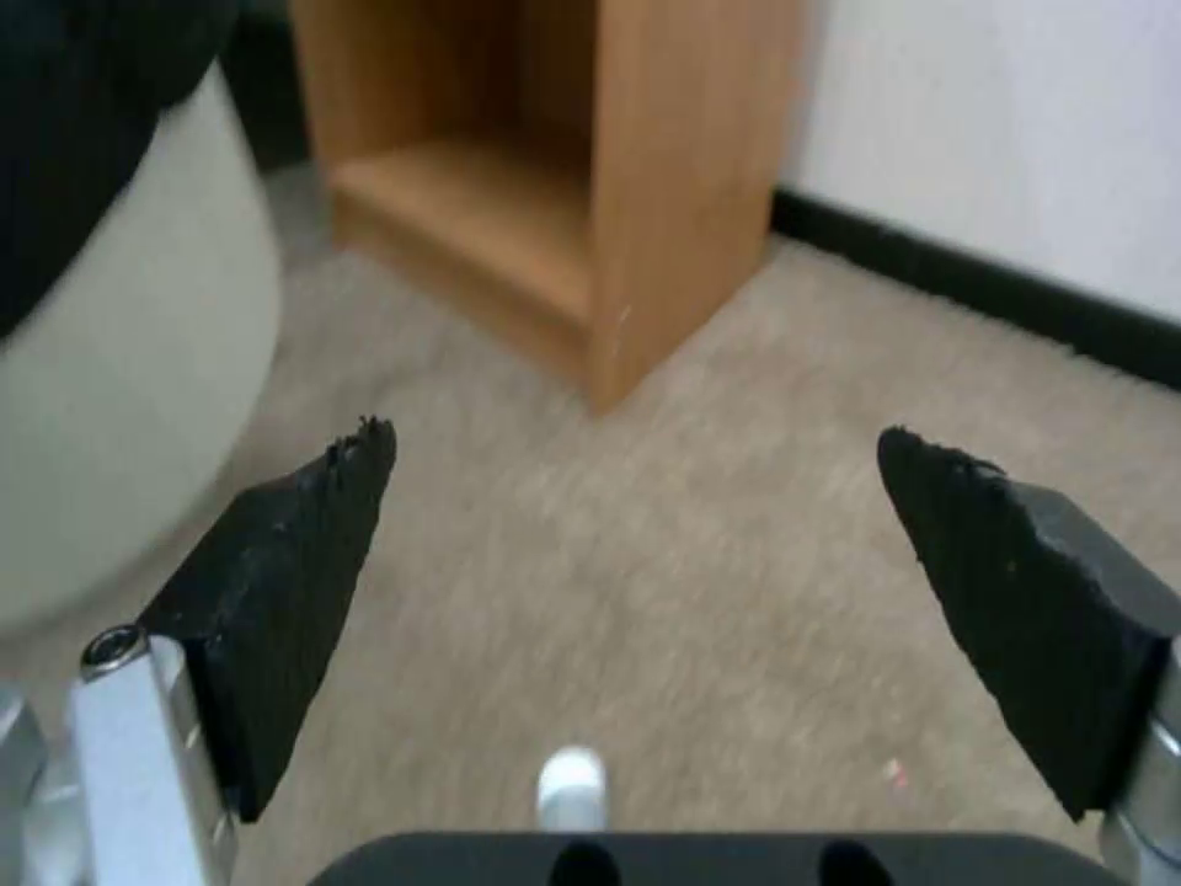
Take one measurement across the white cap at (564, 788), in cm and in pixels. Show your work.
Real size: about 3.4 cm
Edge pixels: (536, 788), (607, 788)
Apparent size = 607 - 536 = 71 px
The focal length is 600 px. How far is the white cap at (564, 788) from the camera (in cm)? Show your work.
Depth = focal length * real size / apparent size = 600 * 3.4 / 71 = 28.7 cm
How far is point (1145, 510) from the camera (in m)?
0.450
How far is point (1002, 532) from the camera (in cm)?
9.0
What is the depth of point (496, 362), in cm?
53.6
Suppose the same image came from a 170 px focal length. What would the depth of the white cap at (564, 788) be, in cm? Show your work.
Depth = focal length * real size / apparent size = 170 * 3.4 / 71 = 8.1 cm
